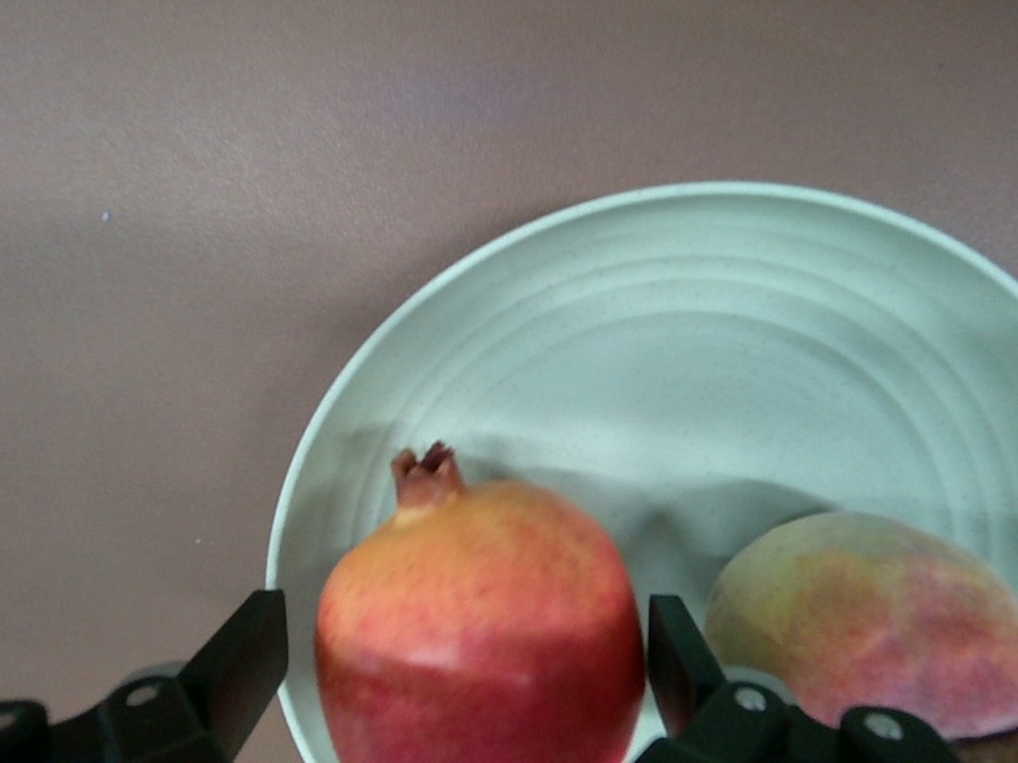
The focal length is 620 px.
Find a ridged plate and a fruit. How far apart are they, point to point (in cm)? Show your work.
Ridged plate: pixel (716, 352), depth ≈ 16.7 cm
Fruit: pixel (477, 628), depth ≈ 12.0 cm
Offset in the image plane ≈ 8.4 cm
Depth offset = 16.7 − 12.0 = 4.7 cm
Distance = √(offset in the image plane² + depth offset²) = √(8.4² + 4.7²) = 9.6 cm
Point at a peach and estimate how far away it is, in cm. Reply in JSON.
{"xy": [859, 620], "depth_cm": 12.1}
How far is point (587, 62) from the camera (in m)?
0.16
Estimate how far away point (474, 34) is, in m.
0.16
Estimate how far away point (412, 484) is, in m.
0.14
